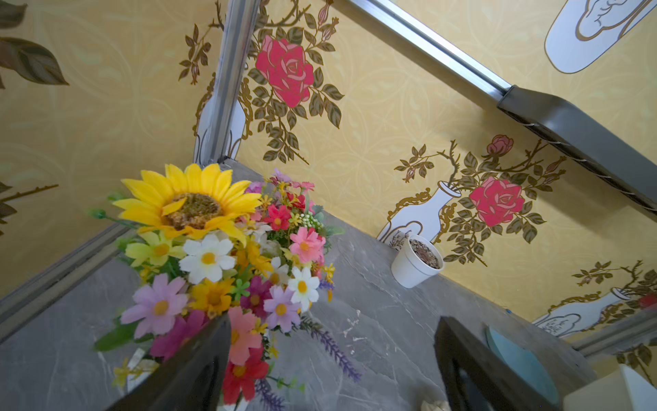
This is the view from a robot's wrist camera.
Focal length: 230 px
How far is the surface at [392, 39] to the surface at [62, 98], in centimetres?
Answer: I get 46.6 cm.
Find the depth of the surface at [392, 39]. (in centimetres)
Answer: I'd say 42.2 cm.
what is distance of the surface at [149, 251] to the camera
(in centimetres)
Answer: It's roughly 15.2 cm from the lens.
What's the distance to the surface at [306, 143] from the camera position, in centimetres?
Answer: Around 54.0 cm.
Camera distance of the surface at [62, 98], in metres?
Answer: Close to 0.232 m.
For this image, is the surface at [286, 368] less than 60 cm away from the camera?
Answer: Yes.
